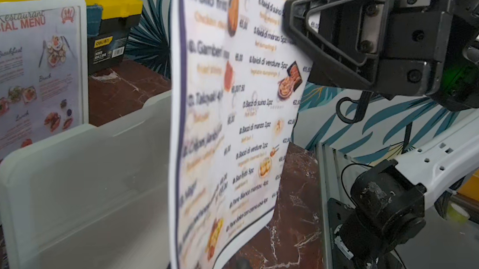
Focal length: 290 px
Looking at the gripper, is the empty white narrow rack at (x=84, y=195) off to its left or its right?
left

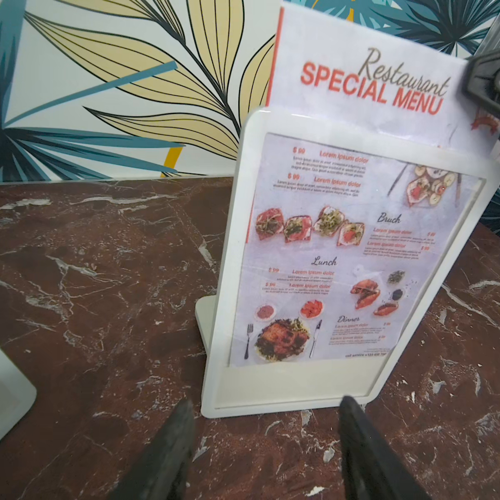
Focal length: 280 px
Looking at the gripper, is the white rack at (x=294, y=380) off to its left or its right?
right

